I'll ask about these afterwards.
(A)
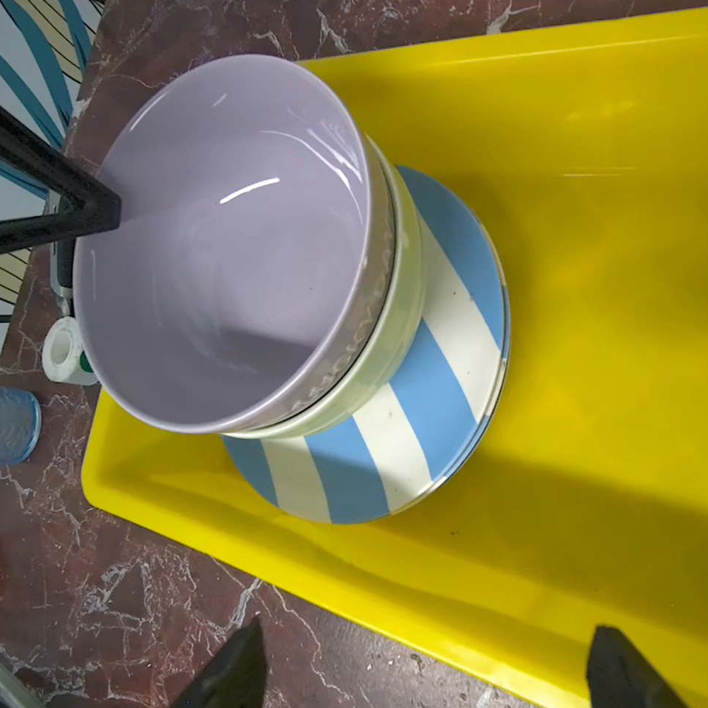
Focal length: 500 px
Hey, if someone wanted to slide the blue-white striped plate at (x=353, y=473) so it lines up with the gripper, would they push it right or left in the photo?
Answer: Right.
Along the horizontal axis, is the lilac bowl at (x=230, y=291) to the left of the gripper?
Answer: Yes.
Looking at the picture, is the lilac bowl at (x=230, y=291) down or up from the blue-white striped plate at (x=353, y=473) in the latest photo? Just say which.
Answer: Up.
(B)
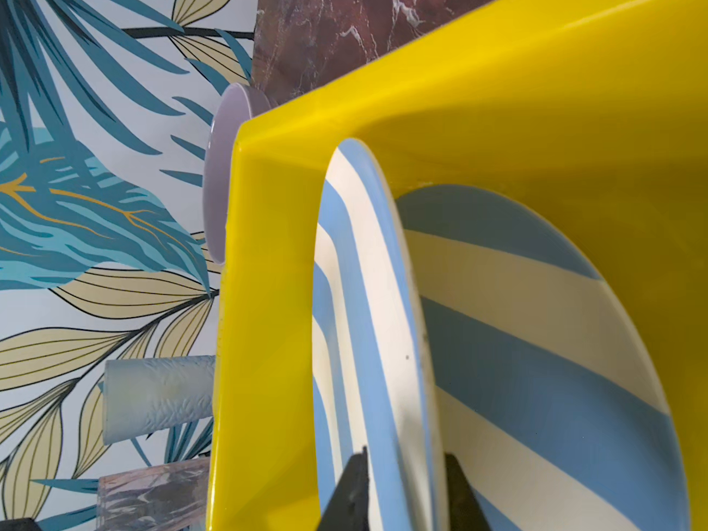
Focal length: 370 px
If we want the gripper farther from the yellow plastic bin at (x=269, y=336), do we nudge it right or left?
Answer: Right.
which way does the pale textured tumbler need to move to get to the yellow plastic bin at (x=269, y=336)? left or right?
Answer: Right.
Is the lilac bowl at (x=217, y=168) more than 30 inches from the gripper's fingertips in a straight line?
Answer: No.
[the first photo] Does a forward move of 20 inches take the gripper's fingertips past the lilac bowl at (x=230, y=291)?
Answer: Yes.
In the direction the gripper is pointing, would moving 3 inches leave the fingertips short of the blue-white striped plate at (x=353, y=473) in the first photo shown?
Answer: Yes.
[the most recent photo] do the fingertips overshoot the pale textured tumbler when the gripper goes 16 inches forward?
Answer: Yes.
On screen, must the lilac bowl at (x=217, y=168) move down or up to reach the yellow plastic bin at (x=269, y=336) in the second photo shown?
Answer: Down.
